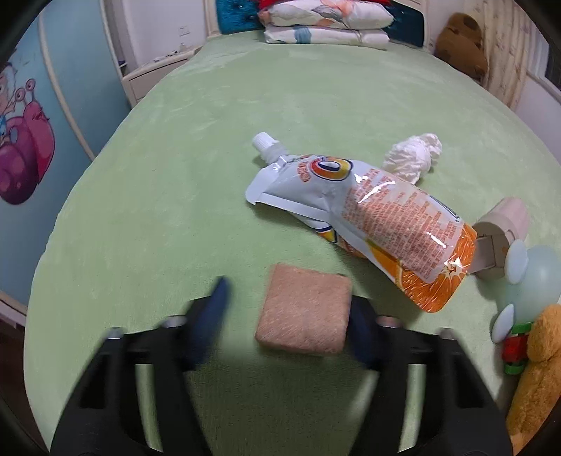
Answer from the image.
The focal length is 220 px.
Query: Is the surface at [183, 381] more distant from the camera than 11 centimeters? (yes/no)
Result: no
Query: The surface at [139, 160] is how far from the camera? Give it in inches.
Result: 7.8
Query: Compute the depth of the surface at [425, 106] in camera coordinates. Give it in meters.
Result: 0.285
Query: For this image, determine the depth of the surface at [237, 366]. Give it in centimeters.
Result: 9.1
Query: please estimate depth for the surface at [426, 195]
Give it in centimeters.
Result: 9.1
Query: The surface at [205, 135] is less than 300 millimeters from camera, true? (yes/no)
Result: yes
